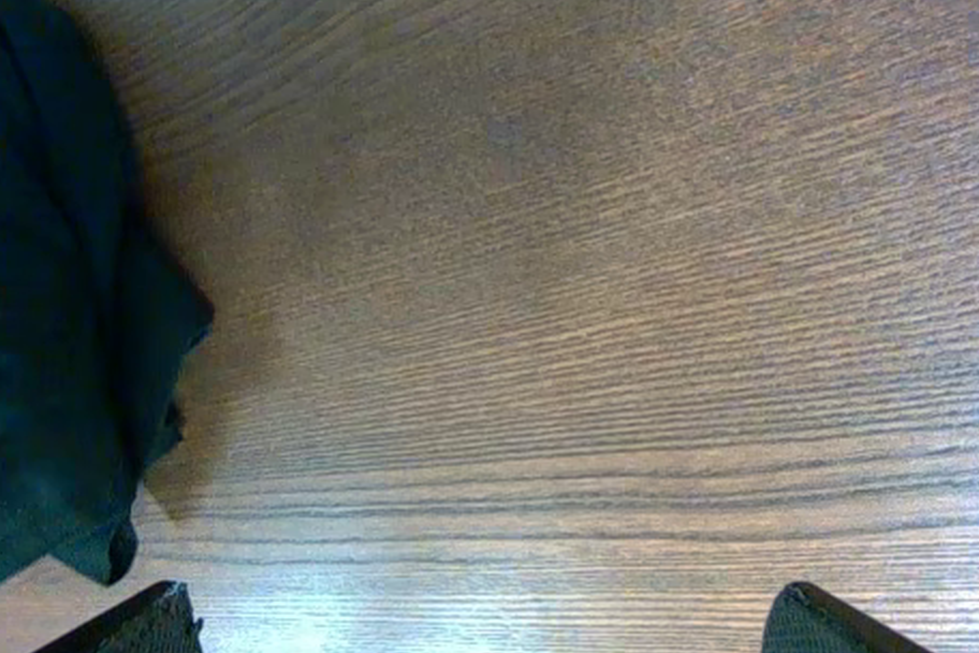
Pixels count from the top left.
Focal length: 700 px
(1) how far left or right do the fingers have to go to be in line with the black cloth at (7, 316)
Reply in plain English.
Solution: Best guess: 16.1 centimetres to the left.
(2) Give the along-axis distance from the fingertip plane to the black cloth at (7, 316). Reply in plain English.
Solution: Around 14.6 centimetres forward.
